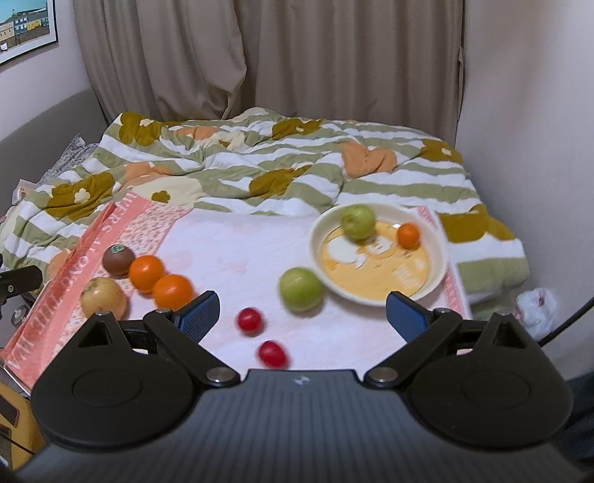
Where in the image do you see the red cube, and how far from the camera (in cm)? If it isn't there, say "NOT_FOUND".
NOT_FOUND
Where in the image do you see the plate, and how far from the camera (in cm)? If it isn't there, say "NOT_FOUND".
(441,268), 33.6 cm
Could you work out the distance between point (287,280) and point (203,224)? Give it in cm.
They're about 22.9 cm apart.
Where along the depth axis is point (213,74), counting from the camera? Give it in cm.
About 120.3 cm.
